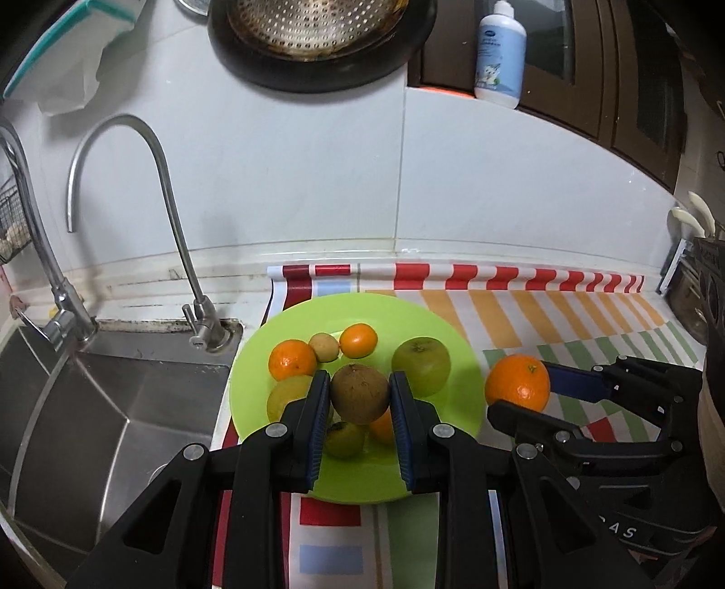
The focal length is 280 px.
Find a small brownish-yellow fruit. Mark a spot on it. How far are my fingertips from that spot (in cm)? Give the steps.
Where the fingertips would meet: pixel (359, 380), depth ≈ 13.1 cm
Small brownish-yellow fruit: pixel (326, 346), depth ≈ 24.9 cm
Forward = object depth - fingertip depth = 24.9 - 13.1 = 11.8 cm
Right of the fingertips ≈ -3.0 cm
Down from the fingertips ≈ 0.0 cm
Straight-line distance = √(forward² + right² + down²) = √(11.8² + (-3.0)² + 0.0²) = 12.2 cm
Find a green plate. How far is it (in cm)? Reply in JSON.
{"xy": [368, 477], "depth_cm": 16.8}
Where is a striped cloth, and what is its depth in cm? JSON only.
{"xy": [572, 317], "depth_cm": 32.4}
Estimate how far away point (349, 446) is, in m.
0.178
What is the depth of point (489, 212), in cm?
32.1
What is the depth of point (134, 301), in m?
0.336
